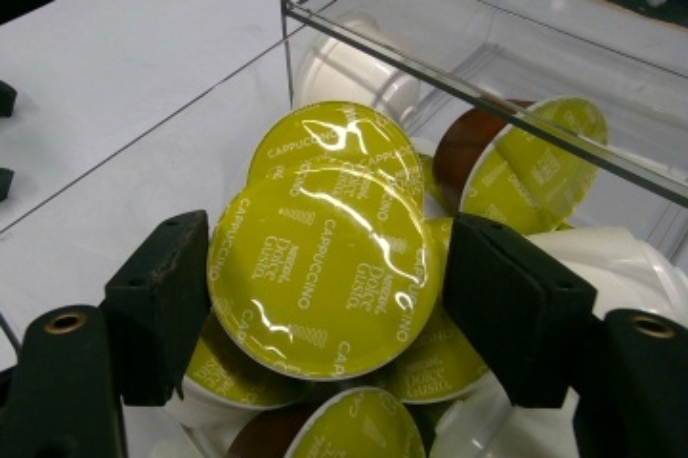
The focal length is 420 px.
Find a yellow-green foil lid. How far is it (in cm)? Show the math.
Pixel: (322, 262)
Edges: (209, 270), (438, 270)
Span in the image = 438 - 209 = 229 px
Actual span ≈ 4.6 cm
Distance from the camera = focal length × actual span / span in the image = 420 × 4.6 / 229 = 8.4 cm
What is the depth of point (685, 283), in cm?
9.6
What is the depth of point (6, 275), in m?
0.10
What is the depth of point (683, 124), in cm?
23.4
